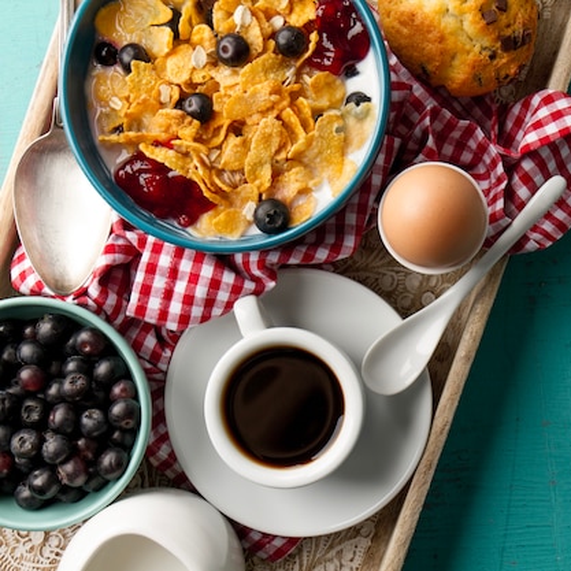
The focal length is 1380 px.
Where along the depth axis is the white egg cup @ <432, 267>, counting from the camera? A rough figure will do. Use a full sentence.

The white egg cup @ <432, 267> lies at roughly 614 millimeters from the camera.

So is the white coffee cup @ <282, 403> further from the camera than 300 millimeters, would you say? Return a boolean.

True

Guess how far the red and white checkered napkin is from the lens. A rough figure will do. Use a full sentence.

The red and white checkered napkin is at a depth of 651 millimeters.

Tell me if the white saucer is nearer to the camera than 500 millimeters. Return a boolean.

False

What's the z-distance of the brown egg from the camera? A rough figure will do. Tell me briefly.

The brown egg sits 595 millimeters from the camera.

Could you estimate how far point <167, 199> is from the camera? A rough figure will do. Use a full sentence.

The estimated depth of point <167, 199> from the camera is 620 millimeters.

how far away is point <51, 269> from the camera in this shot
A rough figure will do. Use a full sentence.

From the look of it, point <51, 269> is 642 millimeters from the camera.

